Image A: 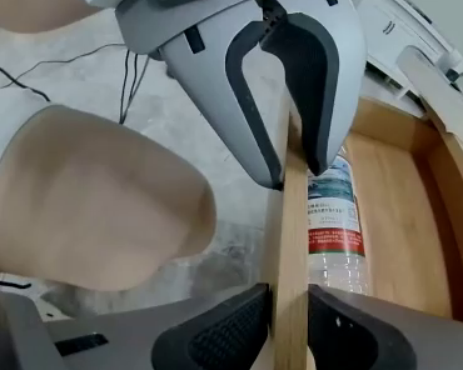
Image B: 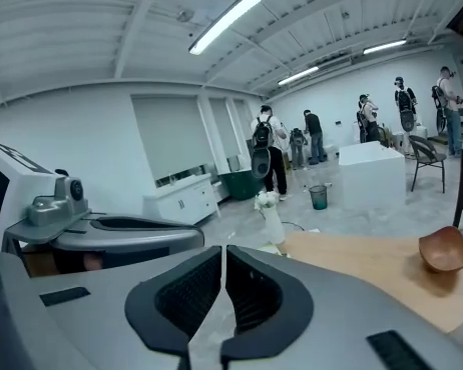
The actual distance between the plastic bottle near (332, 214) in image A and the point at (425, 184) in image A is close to 21.4 cm.
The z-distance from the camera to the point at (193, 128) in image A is 67.3 cm.
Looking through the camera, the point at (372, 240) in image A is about 15.2 cm away.
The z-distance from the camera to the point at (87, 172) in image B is 158.6 cm.
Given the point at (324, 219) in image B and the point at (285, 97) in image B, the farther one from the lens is the point at (285, 97) in image B.
